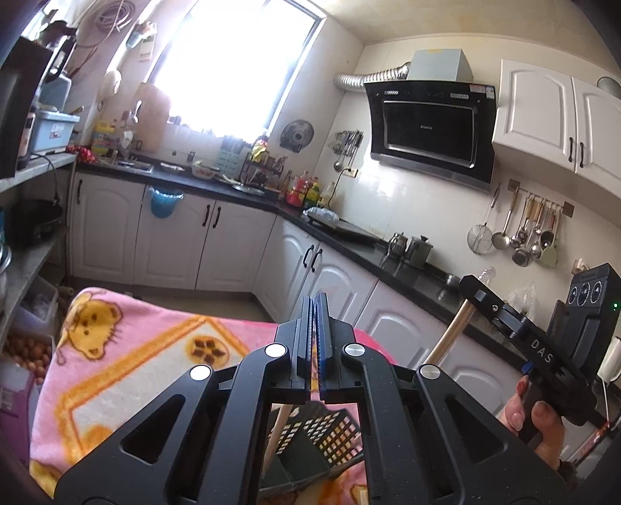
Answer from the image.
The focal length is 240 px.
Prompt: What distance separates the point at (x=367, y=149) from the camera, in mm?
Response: 1742mm

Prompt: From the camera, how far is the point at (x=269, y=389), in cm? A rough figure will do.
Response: 7cm

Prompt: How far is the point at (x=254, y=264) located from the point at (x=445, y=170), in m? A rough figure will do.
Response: 1.33m

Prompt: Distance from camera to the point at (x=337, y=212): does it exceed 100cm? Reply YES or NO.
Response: YES

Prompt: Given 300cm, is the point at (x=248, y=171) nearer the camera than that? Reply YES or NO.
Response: YES

